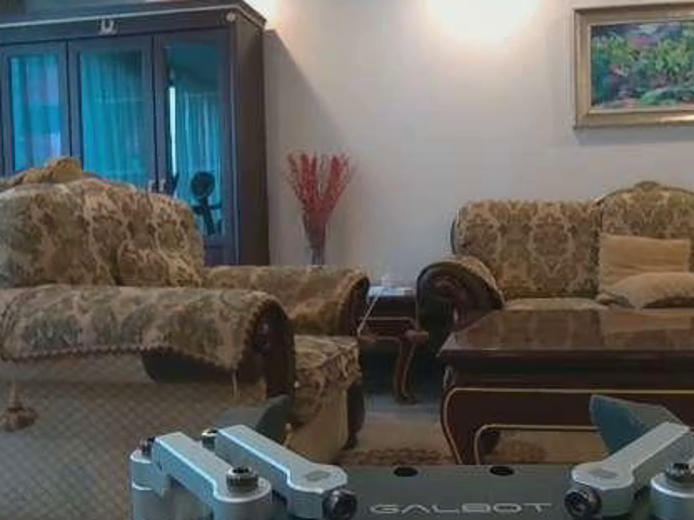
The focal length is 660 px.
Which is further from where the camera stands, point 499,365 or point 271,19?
point 271,19

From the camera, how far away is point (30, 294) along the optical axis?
5.510 feet

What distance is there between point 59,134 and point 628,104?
3247 mm

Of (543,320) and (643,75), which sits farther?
(643,75)

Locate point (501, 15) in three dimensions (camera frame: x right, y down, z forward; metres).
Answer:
(0.882, -1.392, 3.691)

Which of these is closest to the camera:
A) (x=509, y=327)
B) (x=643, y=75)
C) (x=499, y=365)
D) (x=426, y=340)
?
(x=499, y=365)

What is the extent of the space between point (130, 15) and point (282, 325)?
2.759 metres

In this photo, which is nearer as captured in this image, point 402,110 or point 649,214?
point 649,214

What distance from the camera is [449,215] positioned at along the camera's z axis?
379.7 cm

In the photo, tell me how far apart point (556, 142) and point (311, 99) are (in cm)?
146.4

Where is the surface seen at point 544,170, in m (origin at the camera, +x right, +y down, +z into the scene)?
(1.124, -0.504, 3.659)

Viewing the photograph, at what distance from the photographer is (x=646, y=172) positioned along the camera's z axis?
352.2cm

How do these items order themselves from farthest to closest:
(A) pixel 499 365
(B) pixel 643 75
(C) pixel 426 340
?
(B) pixel 643 75, (C) pixel 426 340, (A) pixel 499 365

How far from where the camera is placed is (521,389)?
63.34 inches

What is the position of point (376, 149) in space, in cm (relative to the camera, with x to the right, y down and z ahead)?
(18.1, -65.1, 389.6)

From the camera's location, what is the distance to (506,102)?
12.141ft

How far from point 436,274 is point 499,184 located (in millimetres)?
1103

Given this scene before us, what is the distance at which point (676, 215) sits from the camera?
3.227m

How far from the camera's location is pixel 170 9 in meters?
3.681

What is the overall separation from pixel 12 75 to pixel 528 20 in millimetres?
3029

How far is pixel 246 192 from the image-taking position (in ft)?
12.353

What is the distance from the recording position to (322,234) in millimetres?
3816

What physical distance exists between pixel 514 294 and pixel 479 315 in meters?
1.118
